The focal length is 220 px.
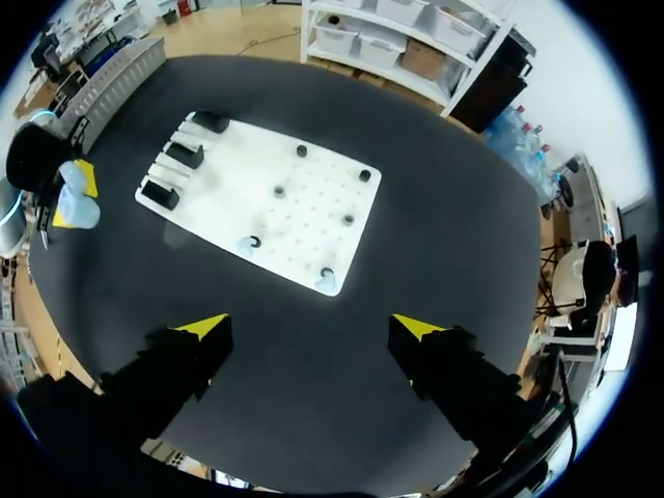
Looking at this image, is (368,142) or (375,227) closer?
(375,227)

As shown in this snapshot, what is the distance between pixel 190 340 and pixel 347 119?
1.009 ft

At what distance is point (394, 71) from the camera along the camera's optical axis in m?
1.13

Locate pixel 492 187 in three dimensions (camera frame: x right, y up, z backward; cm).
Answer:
(29.3, 9.2, -27.7)

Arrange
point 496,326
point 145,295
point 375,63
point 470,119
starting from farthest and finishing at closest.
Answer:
point 470,119, point 375,63, point 496,326, point 145,295

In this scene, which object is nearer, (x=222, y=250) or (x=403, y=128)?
(x=222, y=250)

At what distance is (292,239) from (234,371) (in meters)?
0.16

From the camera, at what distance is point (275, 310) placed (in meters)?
0.22

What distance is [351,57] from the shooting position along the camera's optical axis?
1.13 m

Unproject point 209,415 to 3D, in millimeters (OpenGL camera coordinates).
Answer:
(-135, -215, -181)

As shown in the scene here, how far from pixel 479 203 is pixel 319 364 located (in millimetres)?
315

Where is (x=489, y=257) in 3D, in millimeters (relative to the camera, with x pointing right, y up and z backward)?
(248, -23, -248)

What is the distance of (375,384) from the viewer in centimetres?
20.6

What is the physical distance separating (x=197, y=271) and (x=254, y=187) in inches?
4.54

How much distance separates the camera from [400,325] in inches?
3.63

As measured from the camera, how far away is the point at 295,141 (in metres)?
0.25

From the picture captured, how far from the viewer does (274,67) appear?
294mm

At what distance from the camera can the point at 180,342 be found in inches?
2.38

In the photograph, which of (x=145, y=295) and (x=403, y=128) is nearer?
(x=145, y=295)

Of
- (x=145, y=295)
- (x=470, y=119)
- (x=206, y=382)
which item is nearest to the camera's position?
(x=206, y=382)

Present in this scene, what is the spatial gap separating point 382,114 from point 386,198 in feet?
0.48

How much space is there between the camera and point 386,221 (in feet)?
0.81

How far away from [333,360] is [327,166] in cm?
21.9
